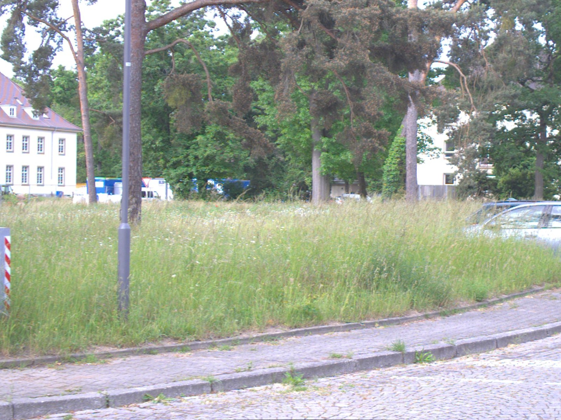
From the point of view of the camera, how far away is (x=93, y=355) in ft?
34.1

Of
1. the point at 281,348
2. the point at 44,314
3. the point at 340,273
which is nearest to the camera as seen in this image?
the point at 44,314

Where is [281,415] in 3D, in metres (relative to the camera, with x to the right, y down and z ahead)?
(0.01, 1.48, 8.72)

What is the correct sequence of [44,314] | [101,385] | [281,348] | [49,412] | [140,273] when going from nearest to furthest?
[49,412] < [101,385] < [44,314] < [281,348] < [140,273]

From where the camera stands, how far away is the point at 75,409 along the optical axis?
8705 mm

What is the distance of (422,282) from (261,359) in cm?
428

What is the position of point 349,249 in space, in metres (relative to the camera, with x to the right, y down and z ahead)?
(0.84, 0.48, 14.69)

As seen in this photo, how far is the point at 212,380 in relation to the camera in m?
9.76

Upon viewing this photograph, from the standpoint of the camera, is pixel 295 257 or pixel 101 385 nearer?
pixel 101 385

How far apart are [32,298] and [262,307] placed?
8.96 ft

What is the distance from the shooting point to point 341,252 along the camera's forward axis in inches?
580

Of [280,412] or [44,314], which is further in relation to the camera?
[44,314]

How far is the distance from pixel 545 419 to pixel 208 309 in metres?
4.39

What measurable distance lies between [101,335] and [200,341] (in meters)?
0.99

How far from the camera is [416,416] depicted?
8.63 metres

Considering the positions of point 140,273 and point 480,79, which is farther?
point 480,79

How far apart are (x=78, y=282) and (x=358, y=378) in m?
3.14

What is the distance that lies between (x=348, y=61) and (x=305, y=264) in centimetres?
926

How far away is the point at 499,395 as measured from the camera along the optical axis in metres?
9.55

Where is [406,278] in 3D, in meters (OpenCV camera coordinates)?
(1.54, 0.83, 14.61)

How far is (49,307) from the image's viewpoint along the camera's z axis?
423 inches

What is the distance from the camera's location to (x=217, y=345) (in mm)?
11340

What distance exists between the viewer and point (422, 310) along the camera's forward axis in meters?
14.3
